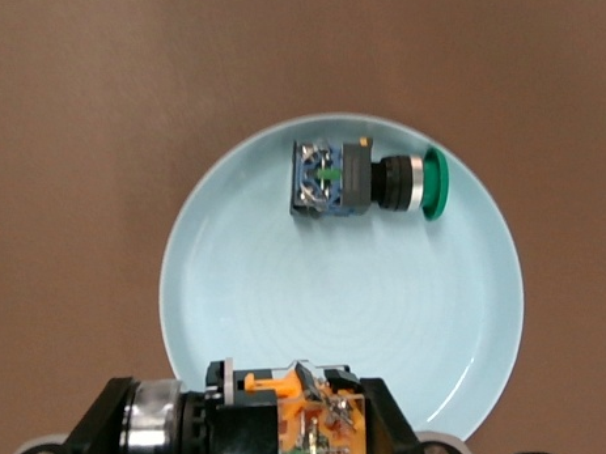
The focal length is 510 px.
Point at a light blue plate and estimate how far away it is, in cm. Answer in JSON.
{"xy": [401, 297], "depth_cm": 27.1}
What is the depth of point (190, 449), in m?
0.123
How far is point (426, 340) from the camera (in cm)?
26.8
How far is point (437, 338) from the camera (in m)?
0.268
